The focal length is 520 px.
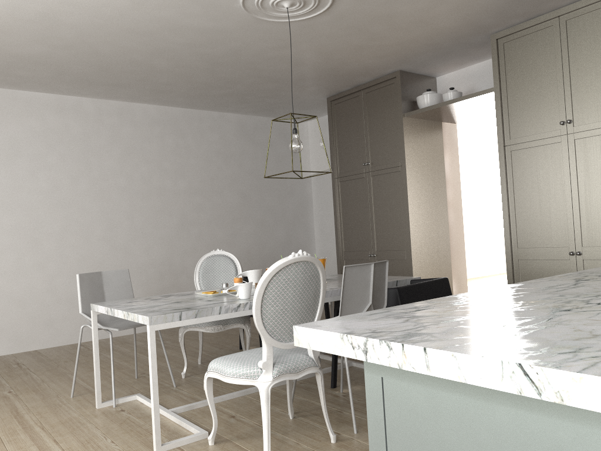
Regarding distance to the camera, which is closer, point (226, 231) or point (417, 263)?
point (417, 263)

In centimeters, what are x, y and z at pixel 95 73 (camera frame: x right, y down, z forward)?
(-175, -129, 443)

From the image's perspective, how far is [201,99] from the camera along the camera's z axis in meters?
5.44

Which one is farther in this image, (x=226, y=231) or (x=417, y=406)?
(x=226, y=231)

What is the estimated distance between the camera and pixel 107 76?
4512mm

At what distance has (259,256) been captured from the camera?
6.24m

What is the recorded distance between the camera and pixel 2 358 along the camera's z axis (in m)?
4.44

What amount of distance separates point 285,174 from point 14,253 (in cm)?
315

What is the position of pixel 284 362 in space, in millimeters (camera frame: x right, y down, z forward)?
(-63, 557, 2124)

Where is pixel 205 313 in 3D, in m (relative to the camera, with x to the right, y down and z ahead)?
(-0.44, 0.40, 2.38)

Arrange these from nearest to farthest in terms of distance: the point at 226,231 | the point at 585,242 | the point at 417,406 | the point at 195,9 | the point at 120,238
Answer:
the point at 417,406, the point at 195,9, the point at 585,242, the point at 120,238, the point at 226,231

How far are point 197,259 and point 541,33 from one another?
3.92m

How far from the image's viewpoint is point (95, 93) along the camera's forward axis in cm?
499

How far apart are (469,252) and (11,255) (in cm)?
682

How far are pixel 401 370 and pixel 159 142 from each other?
510cm

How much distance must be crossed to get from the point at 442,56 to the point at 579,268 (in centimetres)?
211

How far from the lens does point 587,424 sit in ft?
2.07

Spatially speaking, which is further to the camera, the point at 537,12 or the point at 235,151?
the point at 235,151

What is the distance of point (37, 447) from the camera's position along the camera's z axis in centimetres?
236

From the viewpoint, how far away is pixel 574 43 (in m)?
3.62

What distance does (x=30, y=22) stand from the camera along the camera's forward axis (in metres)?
3.37

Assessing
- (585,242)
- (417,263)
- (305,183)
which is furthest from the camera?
(305,183)

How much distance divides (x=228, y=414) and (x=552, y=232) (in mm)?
2635
